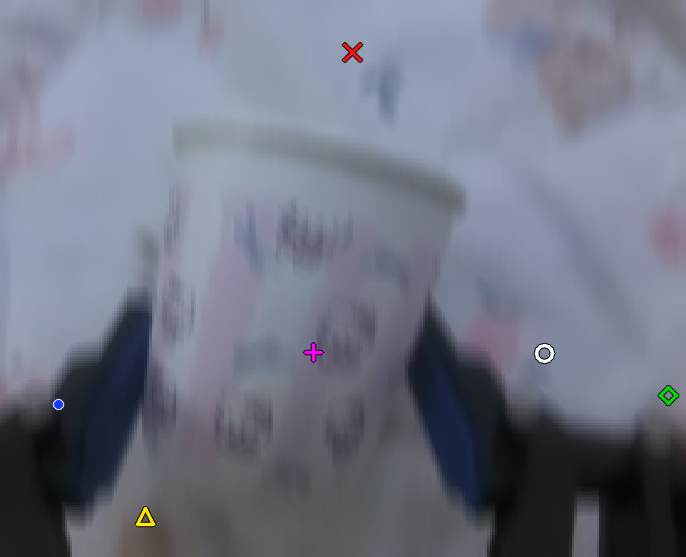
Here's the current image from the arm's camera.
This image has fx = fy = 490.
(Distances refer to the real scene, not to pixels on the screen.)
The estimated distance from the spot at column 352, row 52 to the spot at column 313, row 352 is 119 mm.
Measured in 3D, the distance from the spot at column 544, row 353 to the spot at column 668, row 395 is 53 mm.
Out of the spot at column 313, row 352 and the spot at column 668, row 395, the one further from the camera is the spot at column 668, row 395.
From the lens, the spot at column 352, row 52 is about 157 mm away.
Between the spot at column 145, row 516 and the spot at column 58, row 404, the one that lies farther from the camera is the spot at column 145, row 516.
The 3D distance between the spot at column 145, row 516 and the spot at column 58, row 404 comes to 86 mm.
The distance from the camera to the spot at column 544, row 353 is 143 mm.
